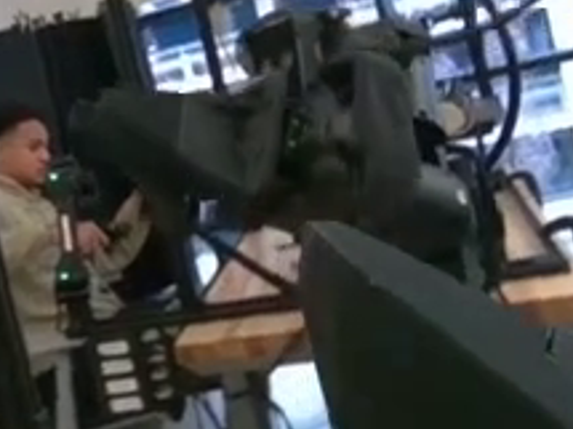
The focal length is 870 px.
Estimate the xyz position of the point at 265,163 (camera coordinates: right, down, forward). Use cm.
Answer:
(-1.0, -2.2, 38.1)

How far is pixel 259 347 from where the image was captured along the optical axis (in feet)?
6.109

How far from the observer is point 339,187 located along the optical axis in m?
0.382

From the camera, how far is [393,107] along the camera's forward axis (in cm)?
36.3

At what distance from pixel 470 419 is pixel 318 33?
0.369 meters

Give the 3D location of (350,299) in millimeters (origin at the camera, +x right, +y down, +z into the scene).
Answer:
(6, 9, 97)

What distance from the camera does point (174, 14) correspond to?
17.543 ft

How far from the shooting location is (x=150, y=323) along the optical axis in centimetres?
205.6

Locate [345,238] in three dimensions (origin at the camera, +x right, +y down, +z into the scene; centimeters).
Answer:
(0.6, 0.3, 10.6)

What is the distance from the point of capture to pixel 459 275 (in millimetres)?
473

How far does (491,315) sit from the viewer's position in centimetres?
8.7

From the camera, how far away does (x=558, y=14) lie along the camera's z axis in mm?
5411

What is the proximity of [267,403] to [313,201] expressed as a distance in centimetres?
156.7

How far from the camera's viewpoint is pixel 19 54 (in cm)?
460.4

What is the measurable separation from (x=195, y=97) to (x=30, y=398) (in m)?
0.440
